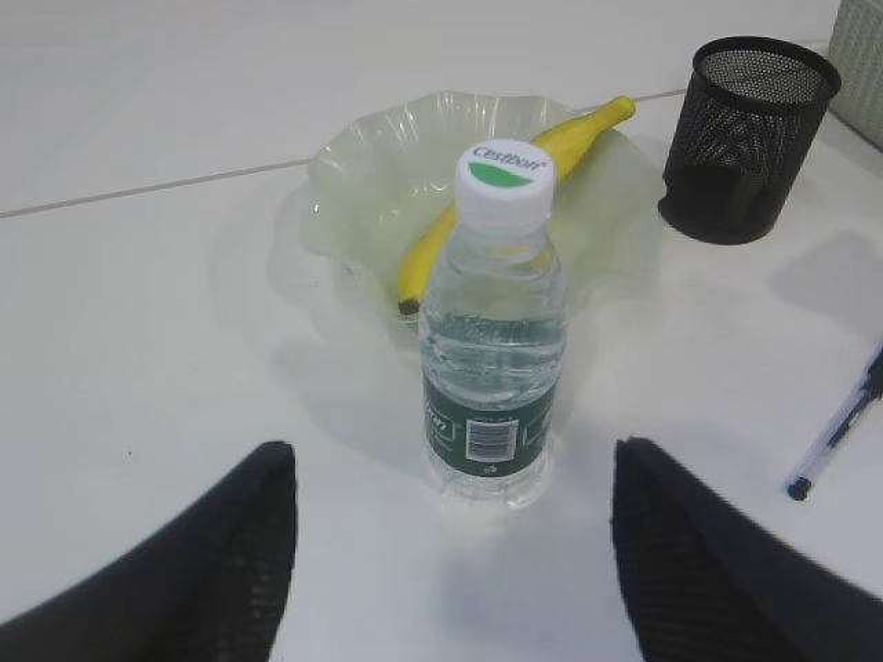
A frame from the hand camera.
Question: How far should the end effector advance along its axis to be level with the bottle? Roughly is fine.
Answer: Roughly 12 cm

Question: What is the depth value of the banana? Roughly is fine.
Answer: Roughly 43 cm

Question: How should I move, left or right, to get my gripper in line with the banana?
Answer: Right

